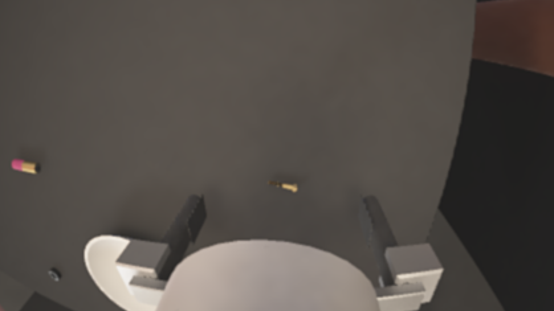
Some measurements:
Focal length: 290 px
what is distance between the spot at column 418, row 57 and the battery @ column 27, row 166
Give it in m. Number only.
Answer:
0.346
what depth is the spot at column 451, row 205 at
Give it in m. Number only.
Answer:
0.579
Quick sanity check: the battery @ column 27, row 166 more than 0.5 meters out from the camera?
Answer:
Nope
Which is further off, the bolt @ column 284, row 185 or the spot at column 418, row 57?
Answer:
bolt @ column 284, row 185
